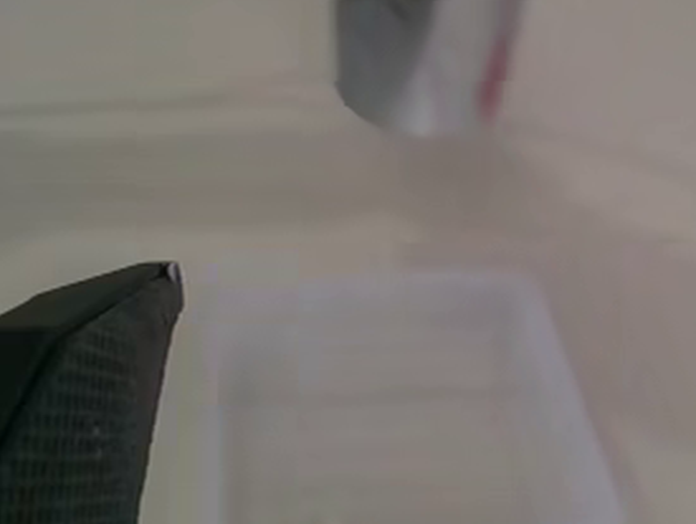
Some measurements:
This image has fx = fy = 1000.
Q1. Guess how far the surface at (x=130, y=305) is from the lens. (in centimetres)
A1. About 9.0cm from the camera.

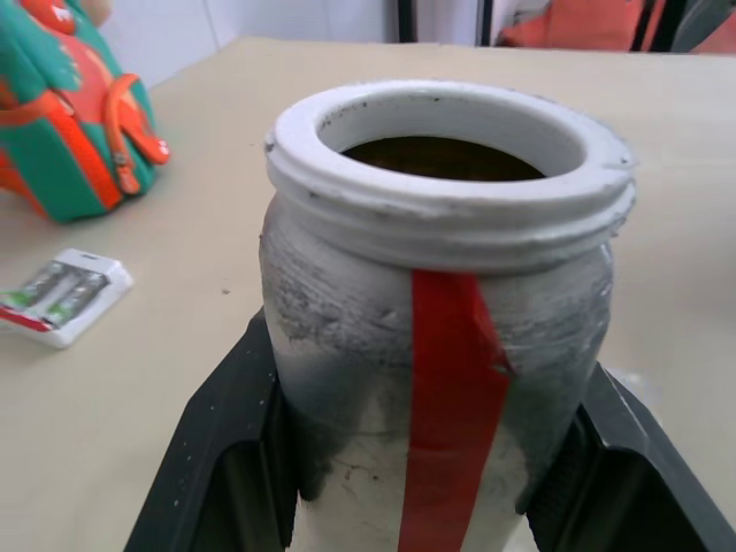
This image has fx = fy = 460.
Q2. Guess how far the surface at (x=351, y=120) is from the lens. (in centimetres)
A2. About 6.3cm from the camera.

